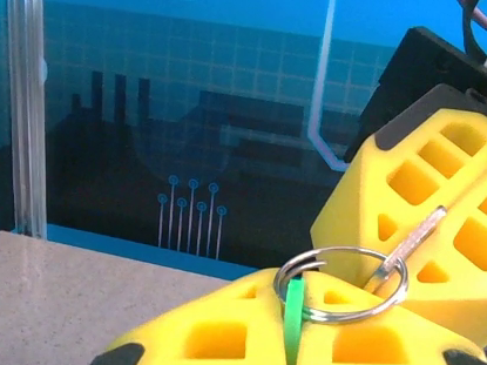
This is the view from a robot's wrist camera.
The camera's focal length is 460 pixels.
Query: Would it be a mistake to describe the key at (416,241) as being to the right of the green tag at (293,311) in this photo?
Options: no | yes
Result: no
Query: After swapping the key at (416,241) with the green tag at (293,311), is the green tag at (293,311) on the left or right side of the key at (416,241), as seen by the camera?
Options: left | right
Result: right
